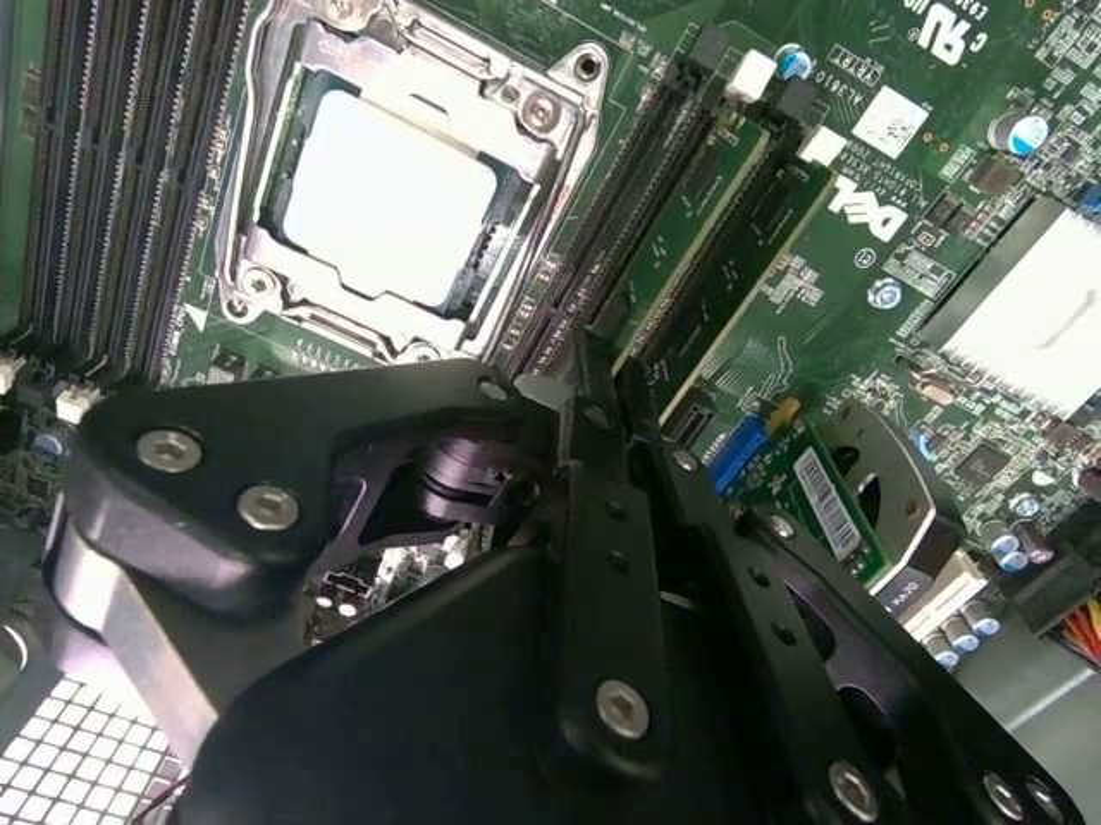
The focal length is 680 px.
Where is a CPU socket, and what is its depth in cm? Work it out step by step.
Position in the image: (415, 158)
Edge pixels: (243, 149), (557, 217)
Size in the image = sqrt((557 - 243)^2 + (217 - 149)^2) = 321 px
Actual size ≈ 7.6 cm
Depth = focal length * actual size / size in the image = 680 * 7.6 / 321 = 16.1 cm
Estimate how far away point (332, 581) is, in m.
0.226
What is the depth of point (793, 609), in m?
0.093
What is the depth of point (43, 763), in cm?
18.3
